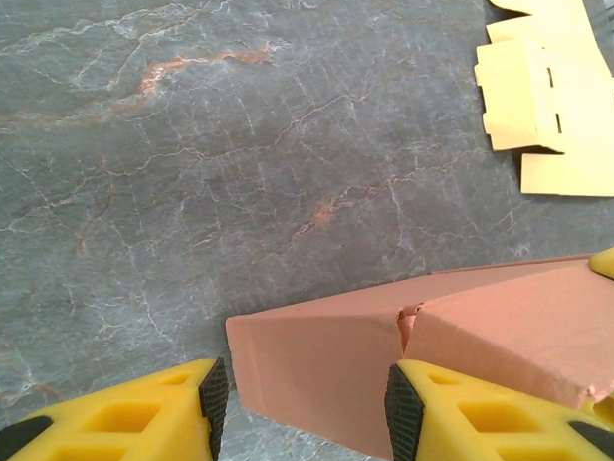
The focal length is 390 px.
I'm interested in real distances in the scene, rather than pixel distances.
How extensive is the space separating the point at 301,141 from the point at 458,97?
17.4 centimetres

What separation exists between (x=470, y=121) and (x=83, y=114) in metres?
0.288

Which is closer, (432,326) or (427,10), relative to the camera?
(432,326)

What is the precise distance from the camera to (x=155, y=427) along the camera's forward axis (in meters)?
0.061

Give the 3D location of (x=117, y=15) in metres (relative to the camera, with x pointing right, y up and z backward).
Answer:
(-0.091, 0.104, -0.187)

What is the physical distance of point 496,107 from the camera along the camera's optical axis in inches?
13.40

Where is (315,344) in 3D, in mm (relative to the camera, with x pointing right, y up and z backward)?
(3, -37, -129)

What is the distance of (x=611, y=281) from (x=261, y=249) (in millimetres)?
152

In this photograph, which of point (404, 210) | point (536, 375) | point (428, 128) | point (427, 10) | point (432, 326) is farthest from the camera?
point (427, 10)

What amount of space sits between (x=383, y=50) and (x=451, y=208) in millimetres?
127

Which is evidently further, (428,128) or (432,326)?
(428,128)

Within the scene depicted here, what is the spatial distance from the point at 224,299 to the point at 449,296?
0.112 meters

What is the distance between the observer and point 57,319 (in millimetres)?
151

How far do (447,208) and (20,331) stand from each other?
0.865ft

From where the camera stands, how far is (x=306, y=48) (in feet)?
0.813

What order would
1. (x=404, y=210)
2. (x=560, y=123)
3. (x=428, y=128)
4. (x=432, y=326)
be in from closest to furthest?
(x=432, y=326) → (x=404, y=210) → (x=428, y=128) → (x=560, y=123)

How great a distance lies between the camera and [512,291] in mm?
122

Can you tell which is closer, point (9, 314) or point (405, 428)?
point (405, 428)

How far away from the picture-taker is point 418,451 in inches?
2.84

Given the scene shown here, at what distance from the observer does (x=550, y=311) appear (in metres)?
0.109

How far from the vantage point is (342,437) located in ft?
0.413

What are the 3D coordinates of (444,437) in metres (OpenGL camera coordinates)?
(0.021, -0.032, -0.060)

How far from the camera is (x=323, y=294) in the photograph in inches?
8.62
